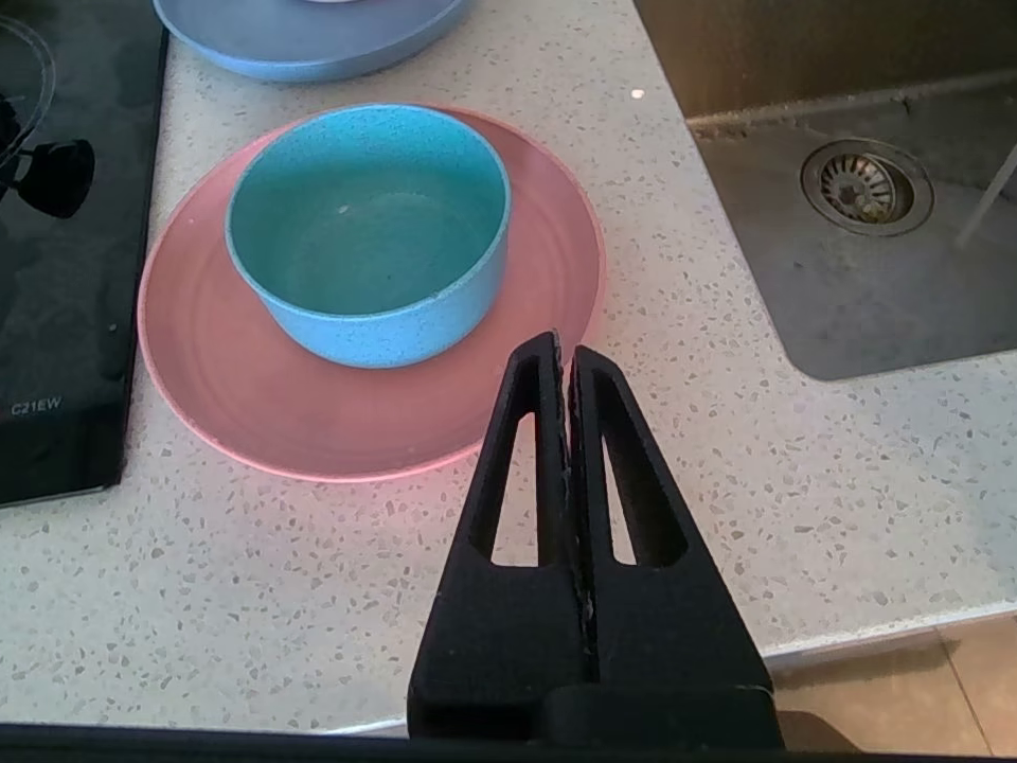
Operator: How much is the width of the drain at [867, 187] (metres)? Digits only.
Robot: 0.105
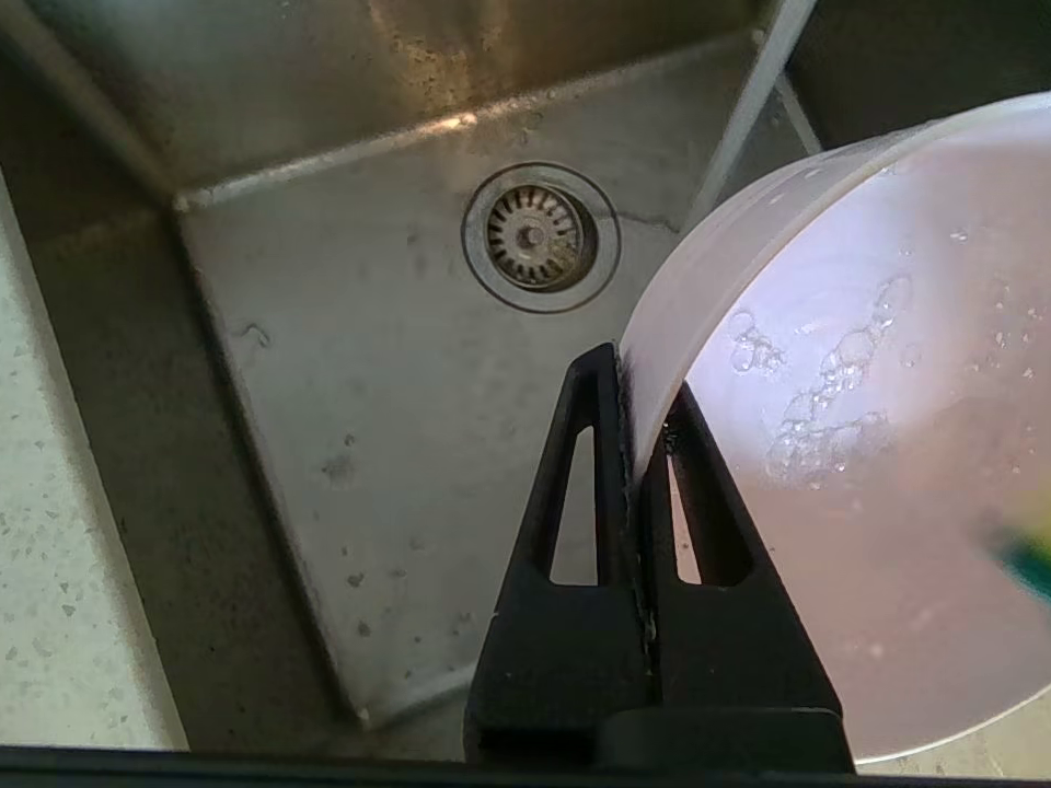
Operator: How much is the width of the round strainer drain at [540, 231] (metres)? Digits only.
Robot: 0.116
